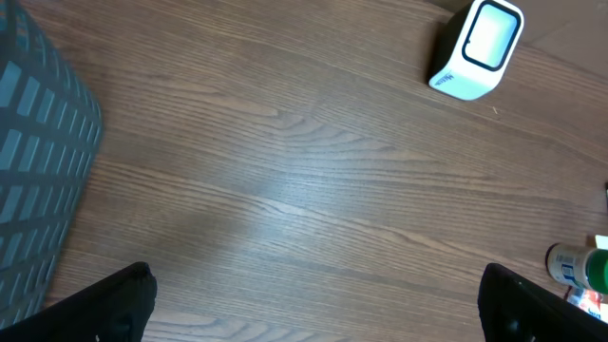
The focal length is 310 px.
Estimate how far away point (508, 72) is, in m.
0.533
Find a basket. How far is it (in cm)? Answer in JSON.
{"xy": [39, 162], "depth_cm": 23.2}
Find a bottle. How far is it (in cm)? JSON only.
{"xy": [579, 268], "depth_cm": 46.7}
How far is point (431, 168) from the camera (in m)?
0.481
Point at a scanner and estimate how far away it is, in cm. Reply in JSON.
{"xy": [479, 47], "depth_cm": 43.3}
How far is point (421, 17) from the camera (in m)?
0.499
